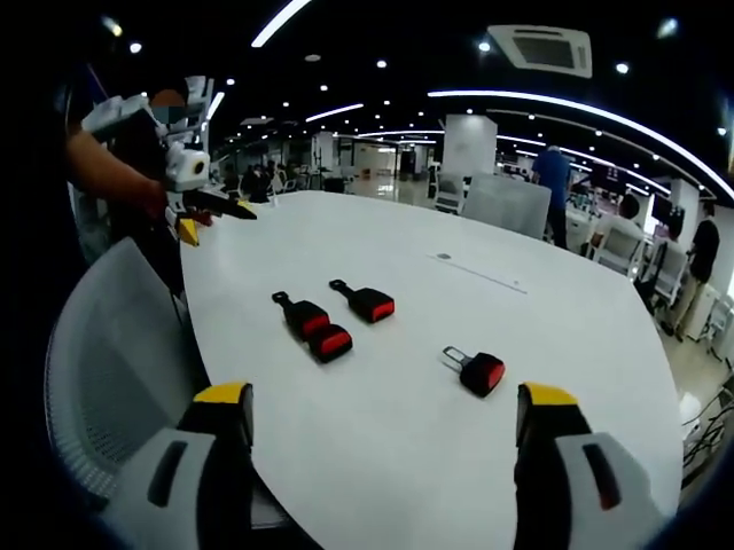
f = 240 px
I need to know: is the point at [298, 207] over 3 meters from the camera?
No
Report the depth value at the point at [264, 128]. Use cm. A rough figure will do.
About 523 centimeters
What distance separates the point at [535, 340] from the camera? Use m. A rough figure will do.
About 0.34 meters
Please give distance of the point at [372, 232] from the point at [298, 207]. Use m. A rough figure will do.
About 0.59 meters
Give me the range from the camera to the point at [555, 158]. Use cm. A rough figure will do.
About 175 centimeters
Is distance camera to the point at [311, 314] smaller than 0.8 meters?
Yes
